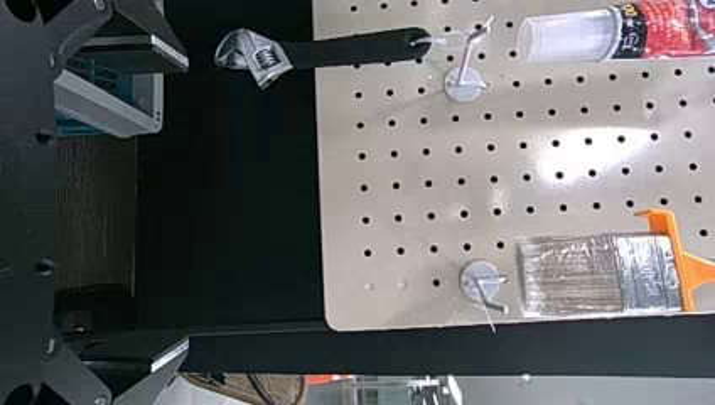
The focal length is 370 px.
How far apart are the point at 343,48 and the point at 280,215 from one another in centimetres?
20.3

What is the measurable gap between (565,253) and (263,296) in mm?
291

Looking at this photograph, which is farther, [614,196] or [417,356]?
[417,356]

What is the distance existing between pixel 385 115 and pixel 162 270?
297mm

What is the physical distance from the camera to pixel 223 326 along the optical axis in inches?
15.27

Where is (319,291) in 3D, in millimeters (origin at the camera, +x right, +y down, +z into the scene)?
(-46, 95, 386)

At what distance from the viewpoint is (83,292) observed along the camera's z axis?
385 mm

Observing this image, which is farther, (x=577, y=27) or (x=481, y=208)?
(x=481, y=208)

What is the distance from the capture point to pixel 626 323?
0.36 meters

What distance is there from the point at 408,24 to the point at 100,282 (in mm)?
425

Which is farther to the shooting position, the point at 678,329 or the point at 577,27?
the point at 678,329

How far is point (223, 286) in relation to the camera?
1.302 ft

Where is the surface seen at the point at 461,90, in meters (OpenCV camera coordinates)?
(0.089, -0.101, 0.334)

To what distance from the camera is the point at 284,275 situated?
15.38 inches

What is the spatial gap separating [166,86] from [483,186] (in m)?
0.36

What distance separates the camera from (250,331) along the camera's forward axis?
0.38 meters

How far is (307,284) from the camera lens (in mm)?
387

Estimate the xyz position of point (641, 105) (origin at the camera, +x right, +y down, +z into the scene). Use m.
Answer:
(0.252, -0.086, 0.329)

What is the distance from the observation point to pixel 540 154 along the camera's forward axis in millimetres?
328

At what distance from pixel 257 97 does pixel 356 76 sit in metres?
0.13

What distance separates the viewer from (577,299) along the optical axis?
251mm
